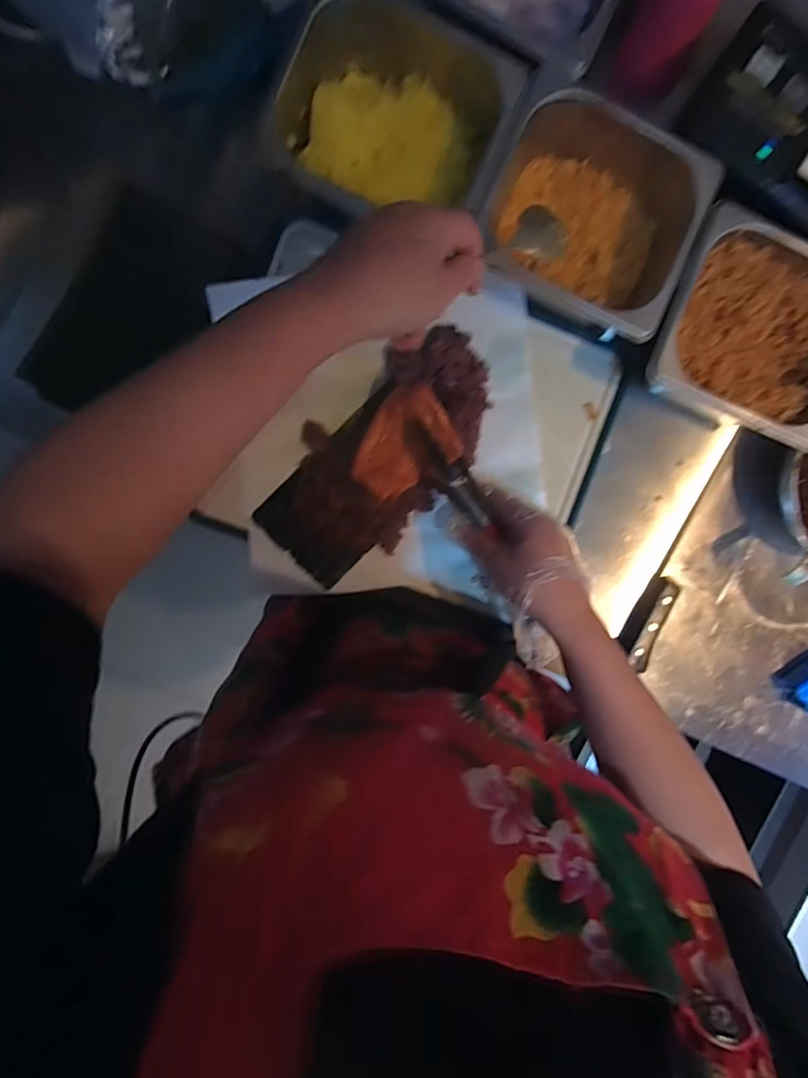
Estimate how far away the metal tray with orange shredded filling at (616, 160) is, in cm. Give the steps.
Edges: (642, 120), (549, 307)
Real size ≈ 18.5 cm
Size in pixels = √((642 - 549)² + (307 - 120)²) = 209 px
Focal length ≈ 520 px
Distance = focal length × real size / size in pixels = 520 × 18.5 / 209 = 46.0 cm
